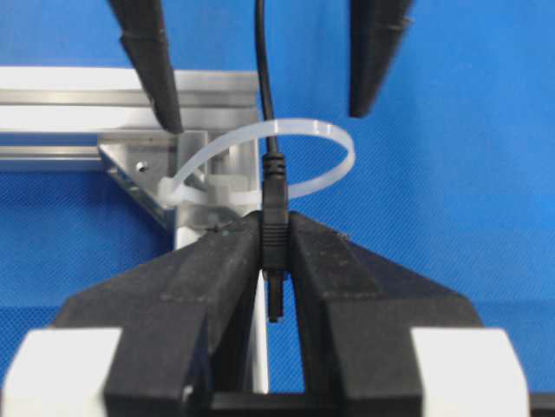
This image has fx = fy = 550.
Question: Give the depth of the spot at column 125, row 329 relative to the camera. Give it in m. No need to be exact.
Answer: approximately 0.07 m

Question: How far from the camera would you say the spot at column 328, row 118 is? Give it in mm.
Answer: approximately 244 mm

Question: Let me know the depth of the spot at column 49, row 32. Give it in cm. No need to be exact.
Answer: approximately 25 cm

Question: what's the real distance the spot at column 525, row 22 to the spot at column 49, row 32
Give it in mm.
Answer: approximately 237 mm

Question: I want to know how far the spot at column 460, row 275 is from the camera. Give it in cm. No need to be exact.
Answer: approximately 22 cm

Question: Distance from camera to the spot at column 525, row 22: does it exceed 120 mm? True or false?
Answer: true

